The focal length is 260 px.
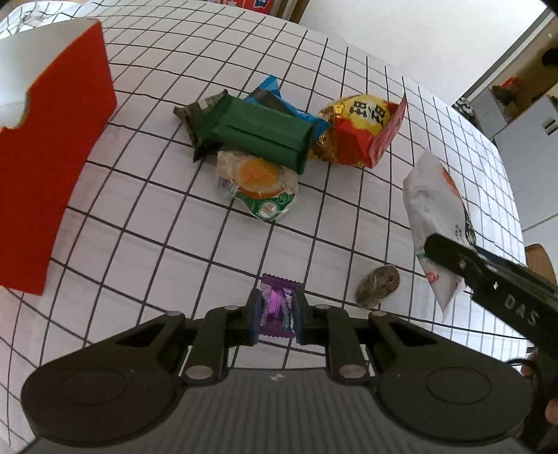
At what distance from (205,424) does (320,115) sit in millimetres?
250

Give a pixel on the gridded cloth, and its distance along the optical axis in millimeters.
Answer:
(146,251), 183 millimeters

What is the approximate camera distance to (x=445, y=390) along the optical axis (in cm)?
4.5

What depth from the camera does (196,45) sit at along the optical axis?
10.71 inches

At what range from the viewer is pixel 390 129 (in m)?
0.20

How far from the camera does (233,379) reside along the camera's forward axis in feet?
0.19

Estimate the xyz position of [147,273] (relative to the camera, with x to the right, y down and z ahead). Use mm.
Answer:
(-97, 31, 178)

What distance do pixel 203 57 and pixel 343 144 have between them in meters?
0.21

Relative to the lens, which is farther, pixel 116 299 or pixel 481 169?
pixel 481 169

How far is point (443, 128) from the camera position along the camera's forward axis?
356 millimetres

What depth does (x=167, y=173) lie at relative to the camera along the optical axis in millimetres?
208

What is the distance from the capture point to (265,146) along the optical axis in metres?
0.19

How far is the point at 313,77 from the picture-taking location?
300 mm

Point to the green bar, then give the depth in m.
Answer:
[259,134], 0.191 m

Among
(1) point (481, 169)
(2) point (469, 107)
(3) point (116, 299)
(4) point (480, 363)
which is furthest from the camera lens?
(2) point (469, 107)

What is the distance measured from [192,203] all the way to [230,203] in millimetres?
32

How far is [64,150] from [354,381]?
23.5cm

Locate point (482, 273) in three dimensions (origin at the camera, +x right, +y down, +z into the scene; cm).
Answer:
(10.6, 2.1, 10.2)

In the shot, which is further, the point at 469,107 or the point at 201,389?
the point at 469,107
